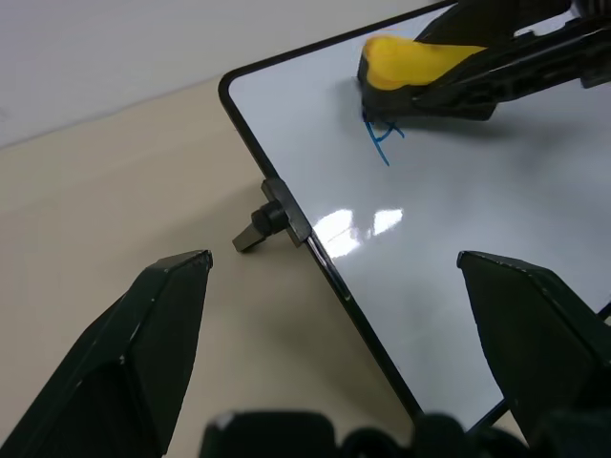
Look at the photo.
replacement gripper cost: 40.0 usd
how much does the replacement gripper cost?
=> the replacement gripper costs 40.0 usd.
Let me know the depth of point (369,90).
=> About 17.0 centimetres
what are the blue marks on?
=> the white board
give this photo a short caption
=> robot gripper working over a whiteboard
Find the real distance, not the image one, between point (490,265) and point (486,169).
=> About 11.5 centimetres
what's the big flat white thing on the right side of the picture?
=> a whiteboard with a black frame
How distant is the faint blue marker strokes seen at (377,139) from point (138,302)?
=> About 15.0 centimetres
